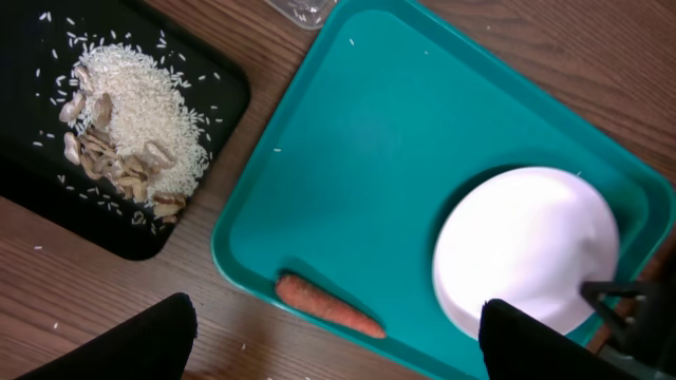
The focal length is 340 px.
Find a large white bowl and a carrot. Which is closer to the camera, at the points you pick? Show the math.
Large white bowl: pixel (529, 241), depth ≈ 35.6 cm
Carrot: pixel (299, 293), depth ≈ 31.5 cm
Depths: 31.5 < 35.6
Closer: carrot
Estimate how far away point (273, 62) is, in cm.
30.2
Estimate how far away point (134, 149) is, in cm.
29.1
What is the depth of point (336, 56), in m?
0.30
